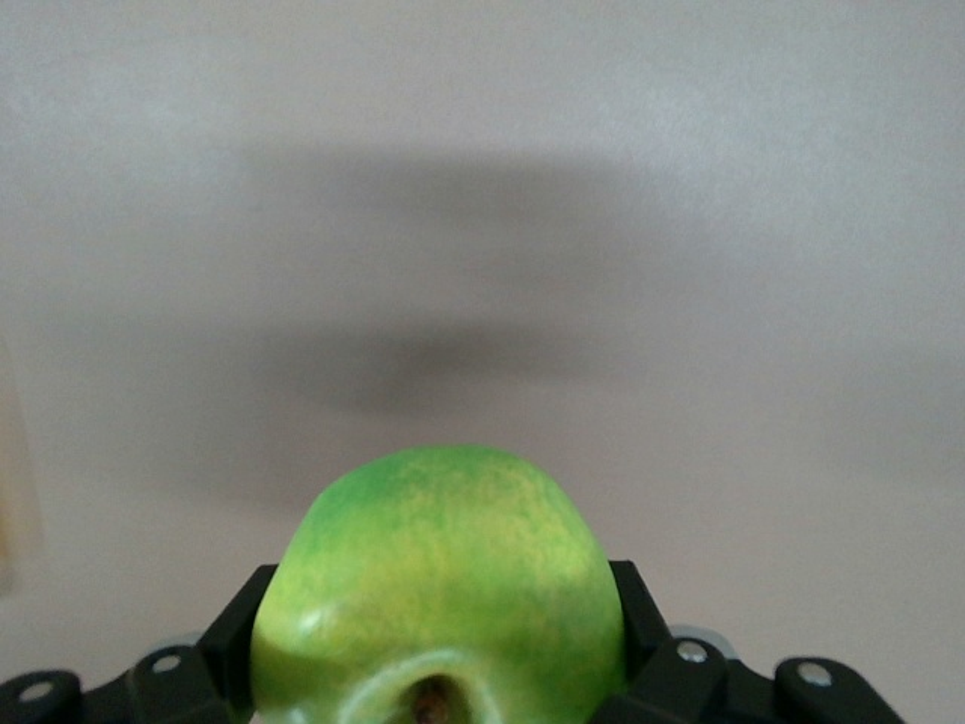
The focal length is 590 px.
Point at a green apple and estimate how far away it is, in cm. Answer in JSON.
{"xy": [441, 592], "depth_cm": 10.5}
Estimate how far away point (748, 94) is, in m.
0.309
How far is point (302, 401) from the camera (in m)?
0.416
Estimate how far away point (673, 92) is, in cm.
31.5
